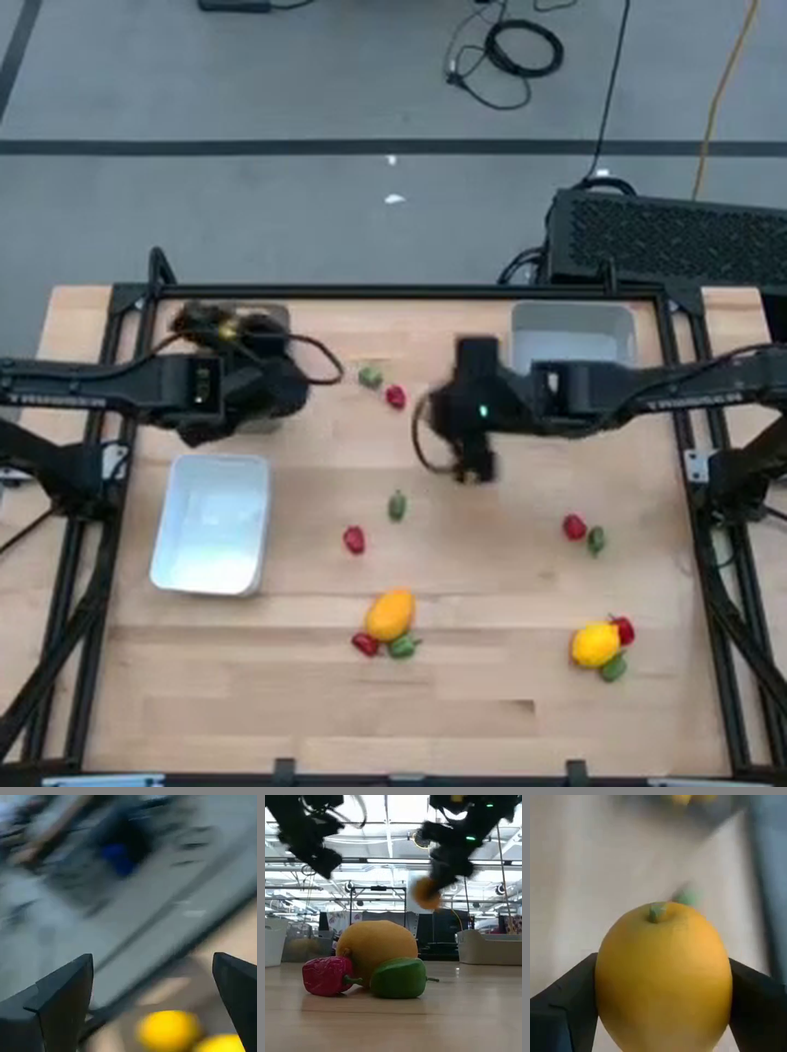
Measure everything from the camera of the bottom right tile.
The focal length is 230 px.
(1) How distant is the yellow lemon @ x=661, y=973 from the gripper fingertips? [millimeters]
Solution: About 36 millimeters from the yellow lemon @ x=661, y=973.
